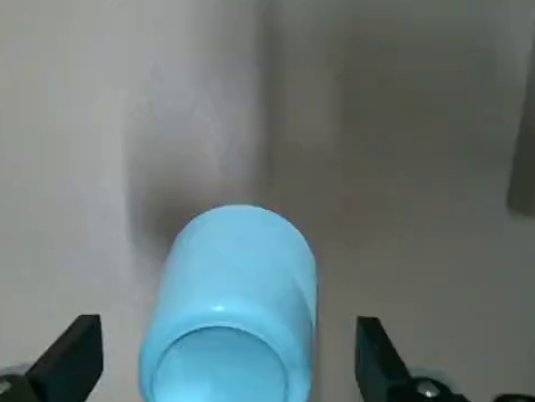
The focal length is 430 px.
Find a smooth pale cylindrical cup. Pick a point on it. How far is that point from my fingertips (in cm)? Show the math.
Where the fingertips would meet: at (232, 324), depth ≈ 15.6 cm
Smooth pale cylindrical cup: at (226, 351), depth ≈ 12.5 cm
Ahead = object depth - fingertip depth = 12.5 - 15.6 = -3.1 cm
Right of the fingertips ≈ 0.0 cm
Down from the fingertips ≈ -0.2 cm
Straight-line distance = √(ahead² + right² + down²) = √((-3.1)² + 0.0² + (-0.2)²) = 3.1 cm
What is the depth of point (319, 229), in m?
0.206
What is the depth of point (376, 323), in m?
0.133
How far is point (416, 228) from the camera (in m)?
0.204
